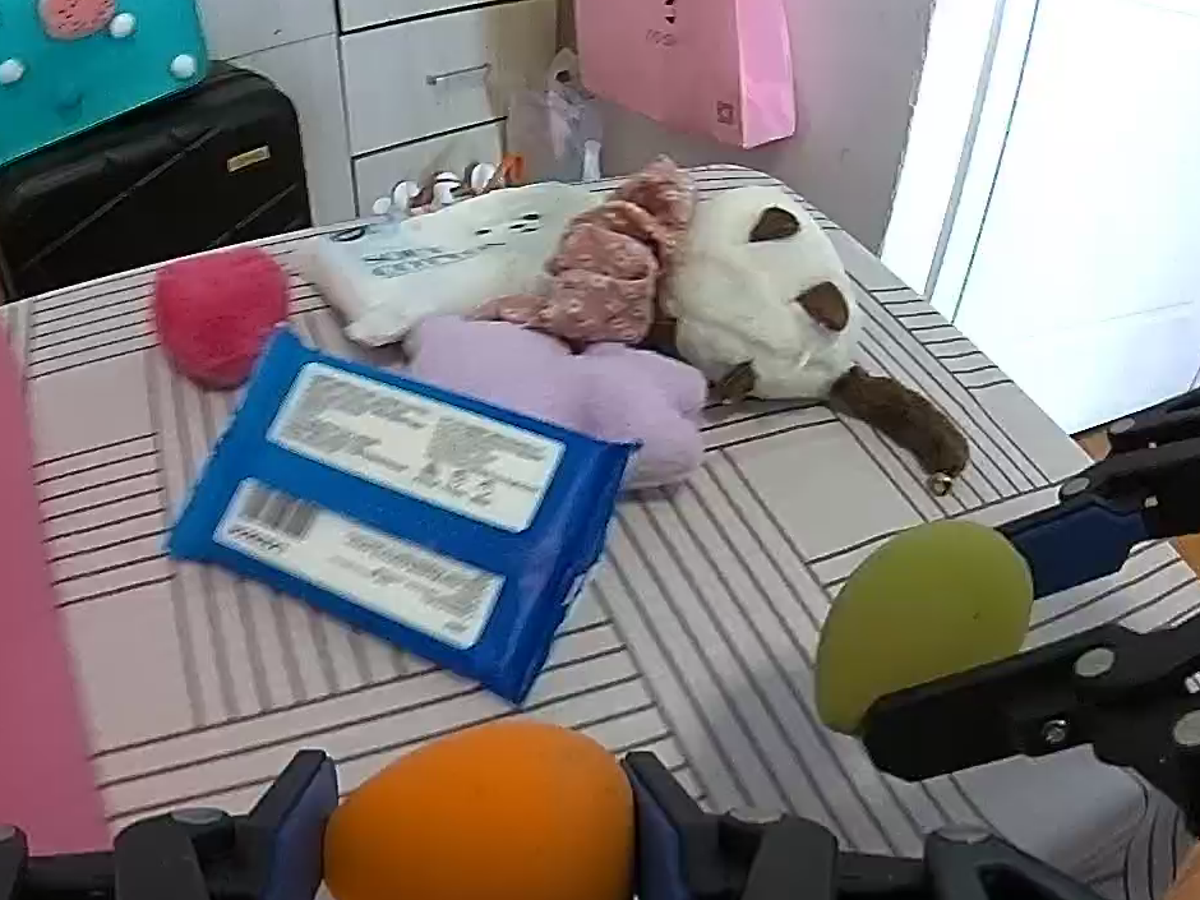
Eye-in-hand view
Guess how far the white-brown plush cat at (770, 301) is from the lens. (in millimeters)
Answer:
roughly 317 millimeters
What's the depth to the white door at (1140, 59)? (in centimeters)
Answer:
roughly 76.6 centimeters
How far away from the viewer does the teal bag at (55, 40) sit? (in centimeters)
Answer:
roughly 75.8 centimeters
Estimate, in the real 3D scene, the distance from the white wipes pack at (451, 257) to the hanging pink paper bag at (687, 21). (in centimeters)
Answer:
roughly 72.2 centimeters
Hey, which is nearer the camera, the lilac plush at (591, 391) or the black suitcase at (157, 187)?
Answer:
the lilac plush
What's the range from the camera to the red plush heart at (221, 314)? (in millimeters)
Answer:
roughly 349 millimeters
